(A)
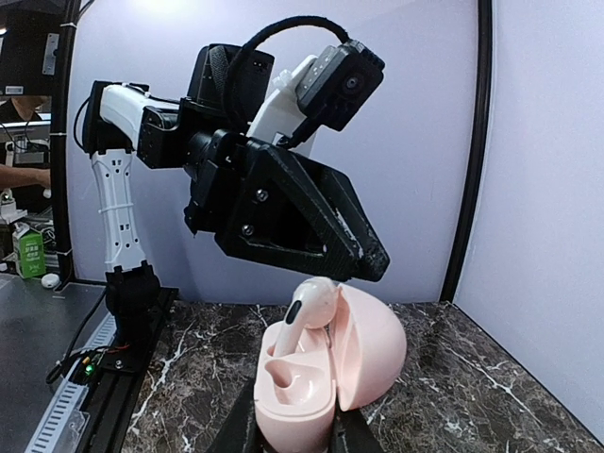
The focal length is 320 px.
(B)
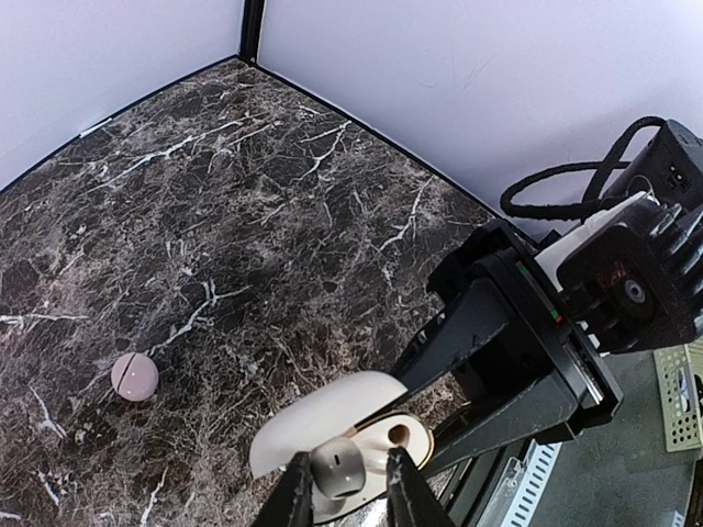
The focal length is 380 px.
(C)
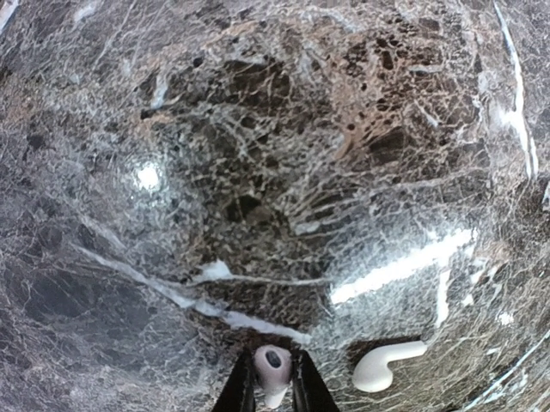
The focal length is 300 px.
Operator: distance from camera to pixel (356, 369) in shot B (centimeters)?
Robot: 40.0cm or so.
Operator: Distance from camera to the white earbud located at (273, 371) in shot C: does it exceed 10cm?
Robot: No.
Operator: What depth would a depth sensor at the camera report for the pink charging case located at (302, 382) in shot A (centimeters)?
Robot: 7.7cm or so.
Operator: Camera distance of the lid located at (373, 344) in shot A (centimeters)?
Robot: Its depth is about 7.0cm.
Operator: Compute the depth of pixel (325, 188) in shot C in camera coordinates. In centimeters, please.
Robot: I'd estimate 8.3cm.
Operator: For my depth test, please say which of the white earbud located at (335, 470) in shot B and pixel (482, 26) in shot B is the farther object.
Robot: Pixel (482, 26) in shot B is further.
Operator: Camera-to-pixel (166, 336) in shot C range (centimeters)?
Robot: Around 9.3cm.
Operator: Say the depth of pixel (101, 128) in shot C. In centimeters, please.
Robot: I'd estimate 7.5cm.
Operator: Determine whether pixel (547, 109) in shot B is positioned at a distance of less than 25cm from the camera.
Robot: No.
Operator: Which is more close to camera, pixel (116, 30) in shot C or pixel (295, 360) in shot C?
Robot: Pixel (116, 30) in shot C sits closer.
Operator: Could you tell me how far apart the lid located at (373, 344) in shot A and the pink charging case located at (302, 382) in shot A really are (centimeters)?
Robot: It's about 2.2cm.
